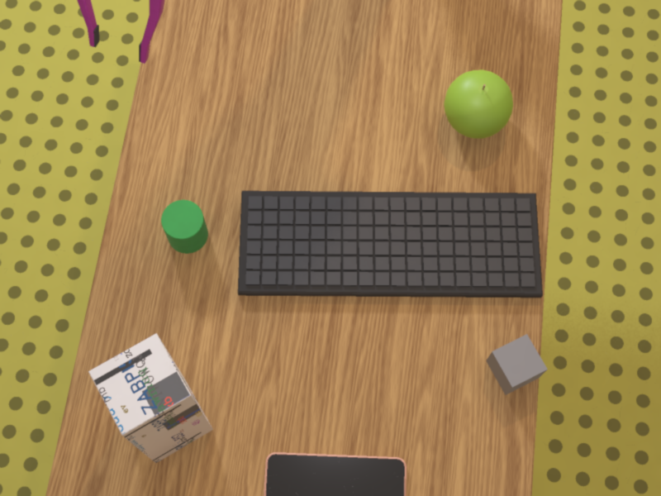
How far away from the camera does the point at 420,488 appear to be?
1111 millimetres

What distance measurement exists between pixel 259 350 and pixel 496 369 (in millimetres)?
272

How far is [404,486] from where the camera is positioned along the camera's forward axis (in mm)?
1103

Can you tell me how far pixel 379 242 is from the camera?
3.900 ft

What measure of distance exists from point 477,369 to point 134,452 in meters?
0.401

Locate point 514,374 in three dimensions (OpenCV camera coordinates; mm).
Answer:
(204, 140, 1108)

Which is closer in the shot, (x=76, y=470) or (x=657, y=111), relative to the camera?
(x=76, y=470)

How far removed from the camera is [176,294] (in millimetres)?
1183

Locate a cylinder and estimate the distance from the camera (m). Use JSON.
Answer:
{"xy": [184, 226], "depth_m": 1.156}

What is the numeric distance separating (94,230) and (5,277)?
0.215m

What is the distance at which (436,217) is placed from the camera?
47.36 inches

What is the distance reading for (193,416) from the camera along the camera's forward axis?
1021 millimetres

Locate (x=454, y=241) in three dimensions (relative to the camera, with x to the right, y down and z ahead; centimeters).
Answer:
(14.7, -0.7, 119.3)

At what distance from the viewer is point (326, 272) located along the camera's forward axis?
1.179 m

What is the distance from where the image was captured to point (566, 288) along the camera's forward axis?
2168 millimetres

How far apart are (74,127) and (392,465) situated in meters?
1.443

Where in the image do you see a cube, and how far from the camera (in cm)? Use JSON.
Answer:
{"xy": [515, 364], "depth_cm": 111.2}

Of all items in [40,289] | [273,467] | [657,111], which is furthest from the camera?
[657,111]

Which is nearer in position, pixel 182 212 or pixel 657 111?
pixel 182 212
